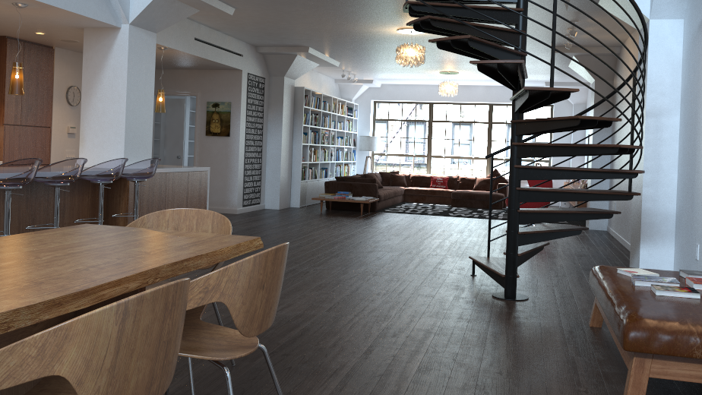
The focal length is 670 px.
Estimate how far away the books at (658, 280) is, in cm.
401.8
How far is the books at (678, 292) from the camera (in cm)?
374.7
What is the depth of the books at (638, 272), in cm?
434.0
